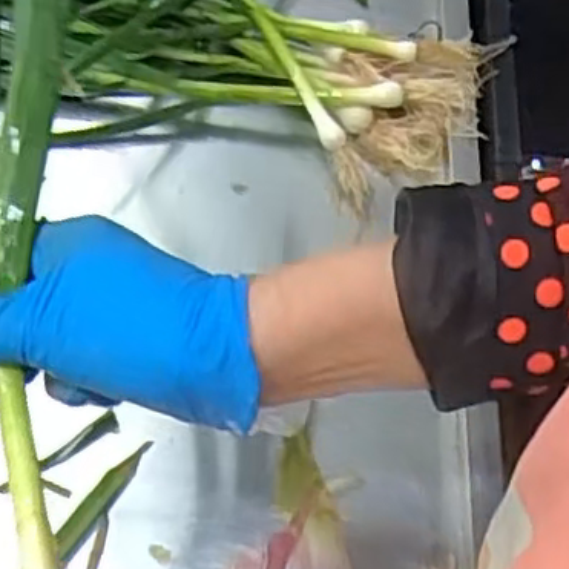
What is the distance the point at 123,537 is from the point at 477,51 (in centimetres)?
37.7

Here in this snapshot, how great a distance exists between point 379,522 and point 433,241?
23.1 centimetres

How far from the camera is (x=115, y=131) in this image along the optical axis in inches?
26.16

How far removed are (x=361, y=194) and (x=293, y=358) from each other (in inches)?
11.06

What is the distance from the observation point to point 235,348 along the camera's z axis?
34.7 centimetres

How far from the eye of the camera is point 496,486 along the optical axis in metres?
0.546

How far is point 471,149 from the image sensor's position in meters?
0.641

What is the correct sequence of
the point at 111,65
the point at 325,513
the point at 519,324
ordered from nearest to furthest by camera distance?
the point at 519,324 < the point at 325,513 < the point at 111,65

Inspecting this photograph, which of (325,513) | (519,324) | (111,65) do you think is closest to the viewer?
(519,324)

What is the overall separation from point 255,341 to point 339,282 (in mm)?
36

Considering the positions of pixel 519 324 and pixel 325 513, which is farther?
pixel 325 513

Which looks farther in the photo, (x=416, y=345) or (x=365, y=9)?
(x=365, y=9)

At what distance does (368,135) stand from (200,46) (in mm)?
129

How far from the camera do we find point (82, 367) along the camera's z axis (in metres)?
0.347

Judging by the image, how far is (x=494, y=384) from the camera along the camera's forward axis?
1.225 feet

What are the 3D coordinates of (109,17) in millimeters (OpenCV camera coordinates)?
(-118, -180, 658)

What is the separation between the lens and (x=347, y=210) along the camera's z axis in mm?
635

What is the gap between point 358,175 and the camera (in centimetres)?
61.5

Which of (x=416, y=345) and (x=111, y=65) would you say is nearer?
(x=416, y=345)

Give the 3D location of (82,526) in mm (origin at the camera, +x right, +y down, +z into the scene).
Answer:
(-110, 131, 536)

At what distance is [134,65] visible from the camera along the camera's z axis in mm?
658

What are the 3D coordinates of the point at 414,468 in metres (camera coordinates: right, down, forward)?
(0.070, 0.099, 0.546)

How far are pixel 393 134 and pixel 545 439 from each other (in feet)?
1.095
